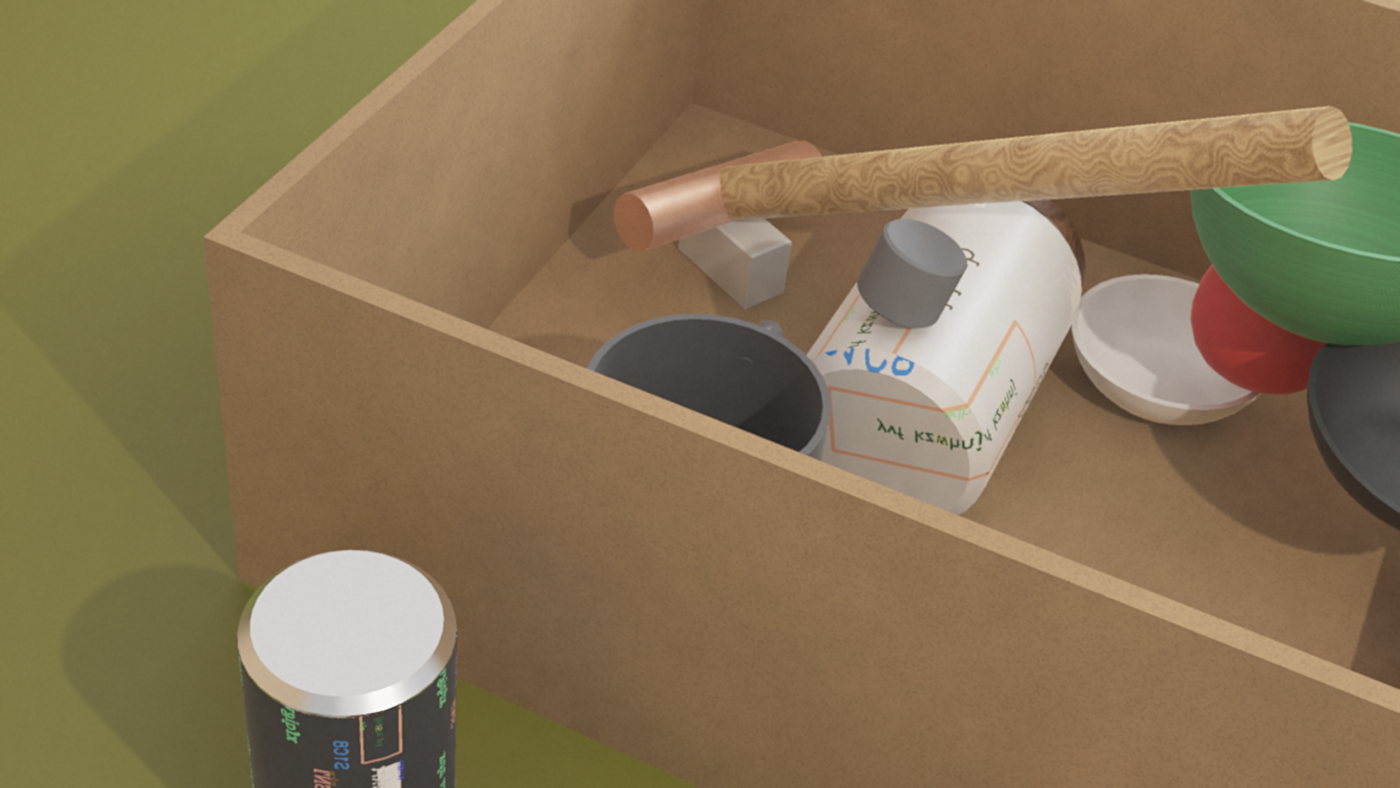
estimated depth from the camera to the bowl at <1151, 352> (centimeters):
89.8
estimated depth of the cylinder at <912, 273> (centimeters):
73.8
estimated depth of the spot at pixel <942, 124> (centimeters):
96.1
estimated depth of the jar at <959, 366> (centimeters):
75.5
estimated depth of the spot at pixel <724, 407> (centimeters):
76.7
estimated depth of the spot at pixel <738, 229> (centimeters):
89.1
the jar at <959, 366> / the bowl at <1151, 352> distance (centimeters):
18.0
